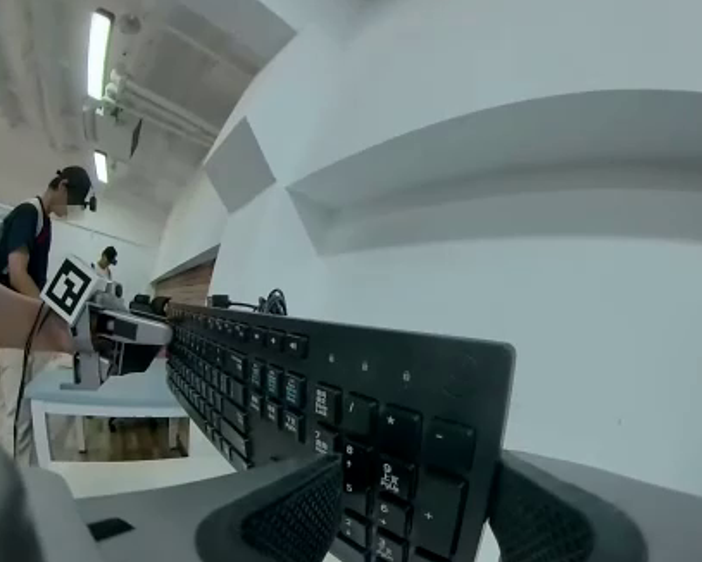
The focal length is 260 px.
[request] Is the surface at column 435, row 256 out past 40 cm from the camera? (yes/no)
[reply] Yes
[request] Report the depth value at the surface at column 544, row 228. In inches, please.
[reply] 14.4 in
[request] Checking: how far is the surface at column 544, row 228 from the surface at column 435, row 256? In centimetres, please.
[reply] 21.5 cm
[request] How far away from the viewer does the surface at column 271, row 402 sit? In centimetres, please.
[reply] 11.8 cm
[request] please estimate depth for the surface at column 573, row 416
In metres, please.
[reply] 0.247 m
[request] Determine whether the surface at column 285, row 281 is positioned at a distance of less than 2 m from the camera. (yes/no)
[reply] Yes
